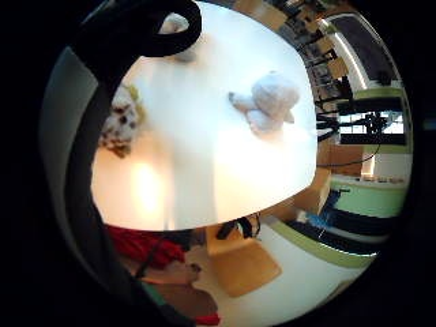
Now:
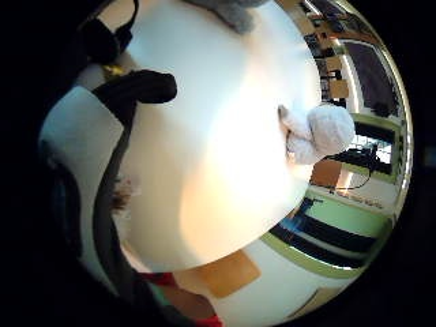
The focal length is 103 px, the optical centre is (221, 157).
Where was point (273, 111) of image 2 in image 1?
[223, 99]
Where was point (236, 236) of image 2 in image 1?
[217, 200]
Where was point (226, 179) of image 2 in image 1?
[193, 145]
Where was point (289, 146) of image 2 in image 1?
[249, 120]
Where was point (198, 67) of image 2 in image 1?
[168, 93]
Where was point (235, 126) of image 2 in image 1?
[192, 115]
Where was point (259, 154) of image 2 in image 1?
[217, 129]
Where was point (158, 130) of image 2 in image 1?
[154, 124]
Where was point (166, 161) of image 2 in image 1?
[159, 136]
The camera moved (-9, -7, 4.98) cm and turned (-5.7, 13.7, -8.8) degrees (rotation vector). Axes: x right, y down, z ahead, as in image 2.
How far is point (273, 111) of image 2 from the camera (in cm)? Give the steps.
Same point in image 1: (223, 99)
Lens distortion: too large to triangulate
Depth by eye ≈ 12.5 cm
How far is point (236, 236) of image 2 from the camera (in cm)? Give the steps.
Same point in image 1: (217, 200)
Lens distortion: too large to triangulate
Depth by eye ≈ 14.3 cm
